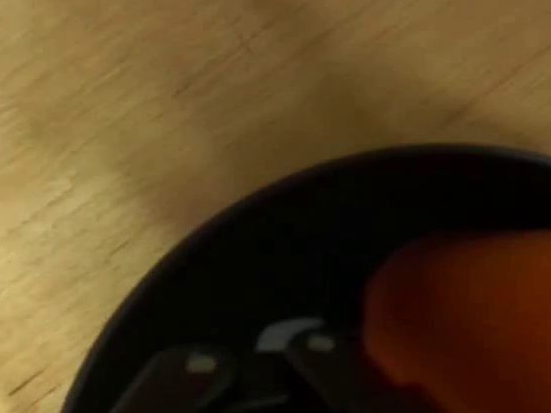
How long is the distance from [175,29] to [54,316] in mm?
89

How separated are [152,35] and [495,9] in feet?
0.323

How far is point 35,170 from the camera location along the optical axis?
21.6 centimetres

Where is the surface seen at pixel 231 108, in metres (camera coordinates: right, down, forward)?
(-0.012, -0.028, 0.213)

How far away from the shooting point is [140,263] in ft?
0.715

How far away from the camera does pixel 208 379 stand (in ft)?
0.367

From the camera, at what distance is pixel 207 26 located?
0.694 feet

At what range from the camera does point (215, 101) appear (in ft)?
0.700

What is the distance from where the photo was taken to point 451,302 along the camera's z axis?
16.4cm

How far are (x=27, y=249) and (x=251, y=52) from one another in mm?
84

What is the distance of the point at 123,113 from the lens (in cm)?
21.4

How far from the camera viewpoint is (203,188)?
0.216 metres

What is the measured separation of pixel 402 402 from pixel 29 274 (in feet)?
0.491

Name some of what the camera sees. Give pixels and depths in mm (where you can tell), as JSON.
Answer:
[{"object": "bowl", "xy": [231, 245]}, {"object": "cup", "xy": [491, 316], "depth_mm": 147}]

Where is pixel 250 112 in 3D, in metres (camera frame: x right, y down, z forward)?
(-0.007, -0.027, 0.213)
